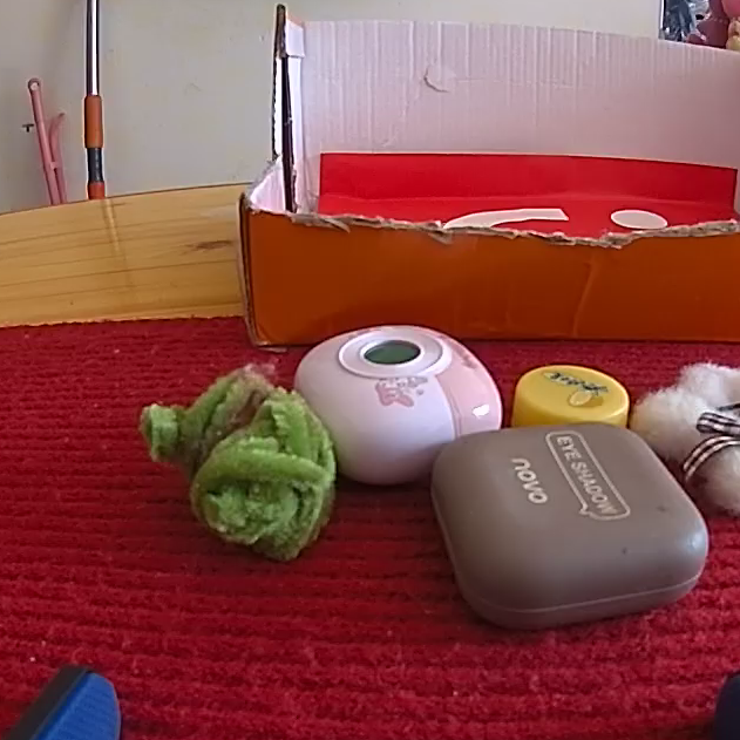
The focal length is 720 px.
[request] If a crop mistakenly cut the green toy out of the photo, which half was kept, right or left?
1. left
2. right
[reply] 2.
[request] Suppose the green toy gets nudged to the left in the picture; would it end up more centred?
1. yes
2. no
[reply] 2.
